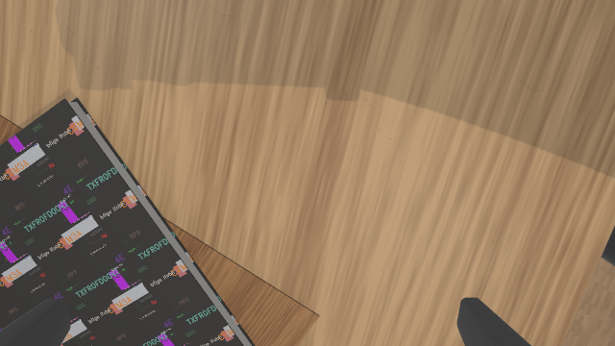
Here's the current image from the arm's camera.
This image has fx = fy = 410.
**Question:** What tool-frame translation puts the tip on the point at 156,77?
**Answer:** The fingertips need to go 0.079m to the left, 0.039m up and 0.165m forward.

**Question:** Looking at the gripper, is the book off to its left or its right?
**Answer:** Hmm, left.

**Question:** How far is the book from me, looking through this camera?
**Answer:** About 0.264m from the camera.

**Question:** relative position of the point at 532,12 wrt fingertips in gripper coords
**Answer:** Approximately 0.140m to the right, 0.076m up and 0.152m forward.

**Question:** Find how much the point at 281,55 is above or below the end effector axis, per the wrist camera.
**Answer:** I'd say 0.053m up.

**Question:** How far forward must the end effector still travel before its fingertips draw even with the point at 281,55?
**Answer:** 0.161m forward.

